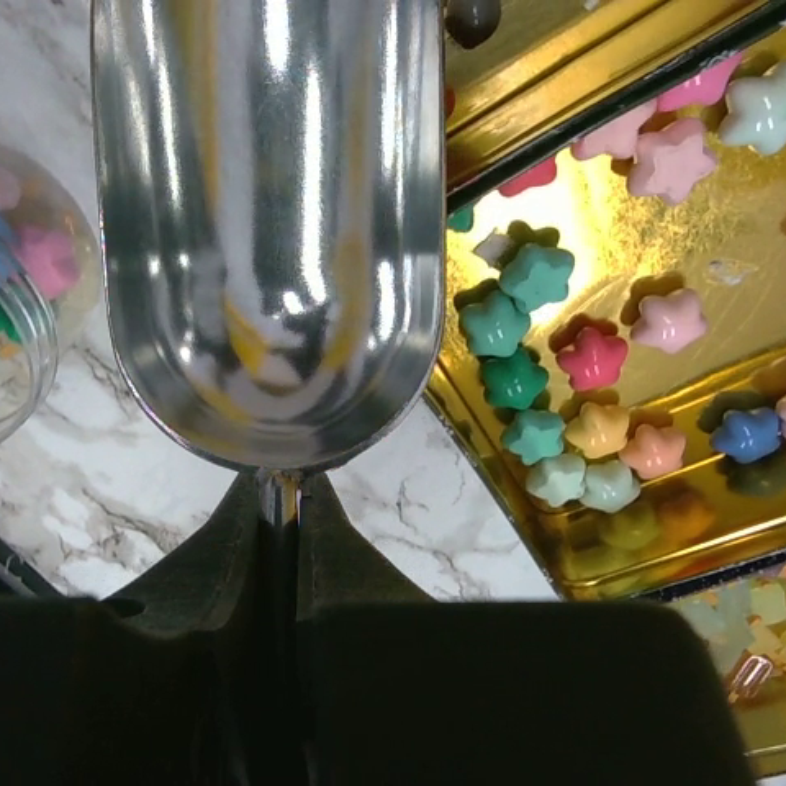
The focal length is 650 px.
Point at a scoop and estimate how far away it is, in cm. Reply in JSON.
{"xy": [271, 130], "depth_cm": 10.4}
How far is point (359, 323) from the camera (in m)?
0.115
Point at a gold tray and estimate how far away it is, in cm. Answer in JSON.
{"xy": [729, 244], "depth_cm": 20.6}
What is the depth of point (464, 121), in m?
0.175
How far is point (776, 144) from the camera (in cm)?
18.0
